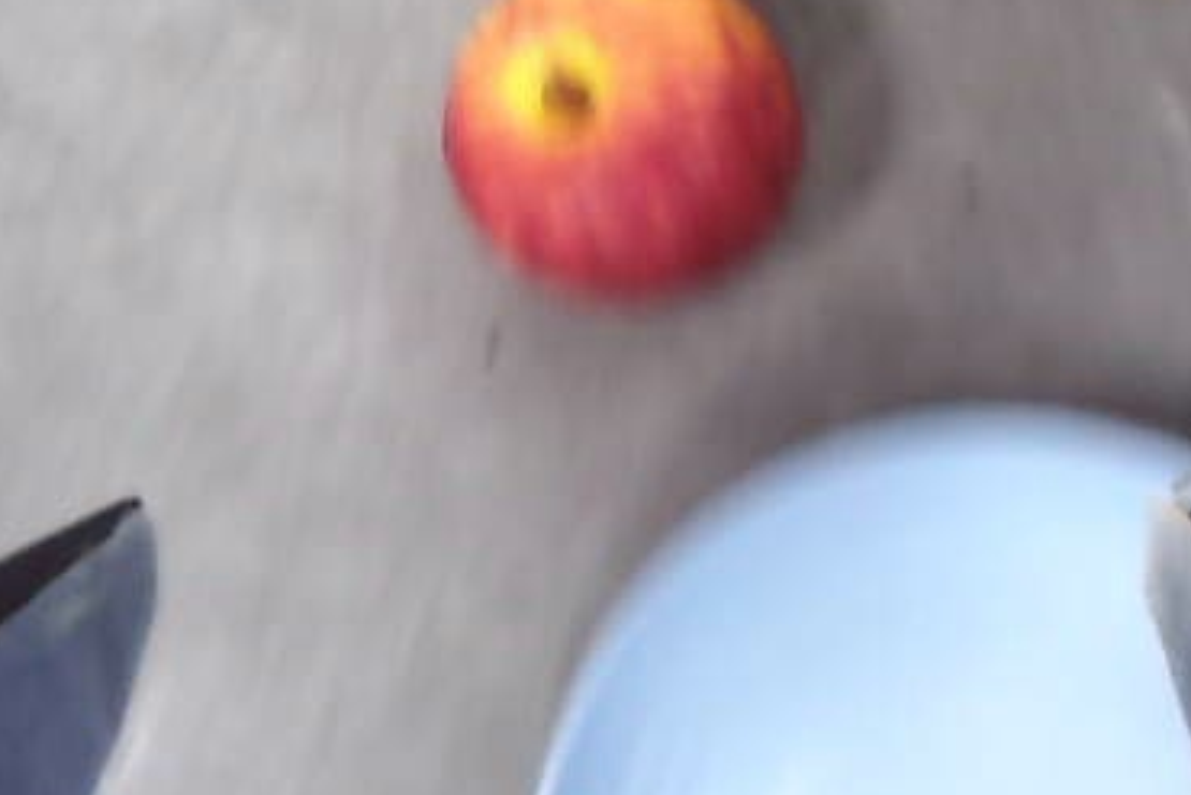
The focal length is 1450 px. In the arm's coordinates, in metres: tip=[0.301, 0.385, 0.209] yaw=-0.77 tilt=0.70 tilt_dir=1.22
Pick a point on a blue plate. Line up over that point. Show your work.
Blue plate: at (970, 719)
Going straight down, the gripper lands at: (953, 603)
Error right in the picture ≈ 0.002 m
Error up in the picture ≈ -0.024 m
Picture right, in the arm's axes = (cos(yaw), sin(yaw)) = (cos(-0.77), sin(-0.77)) = (0.718, -0.696)
Picture up, in the arm's axes = (-sin(yaw), cos(yaw)) = (0.696, 0.718)
Move = error right * picture right + error up * picture up = 0.002 * (0.718, -0.696) + (-0.024) * (0.696, 0.718) = (-0.015, -0.019) m
Target = tip + move = (0.301, 0.385) + (-0.015, -0.019) = (0.286, 0.366) m
Distance to move = sqrt((-0.015)^2 + (-0.019)^2) = 0.024 m
Lined up already (within 0.02 m)? 0.024 >= 0.02, so no
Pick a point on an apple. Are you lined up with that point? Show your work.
Apple: at (622, 117)
Going straight down, the gripper lands at: (953, 603)
Error right in the picture ≈ -0.052 m
Error up in the picture ≈ 0.091 m
Picture right, in the arm's axes = (cos(yaw), sin(yaw)) = (cos(-0.77), sin(-0.77)) = (0.718, -0.696)
Picture up, in the arm's axes = (-sin(yaw), cos(yaw)) = (0.696, 0.718)
Move = error right * picture right + error up * picture up = -0.052 * (0.718, -0.696) + 0.091 * (0.696, 0.718) = (0.026, 0.102) m
Target = tip + move = (0.301, 0.385) + (0.026, 0.102) = (0.327, 0.487) m
Distance to move = sqrt(0.026^2 + 0.102^2) = 0.105 m
Lined up (within 0.02 m)? 0.105 >= 0.02, so no
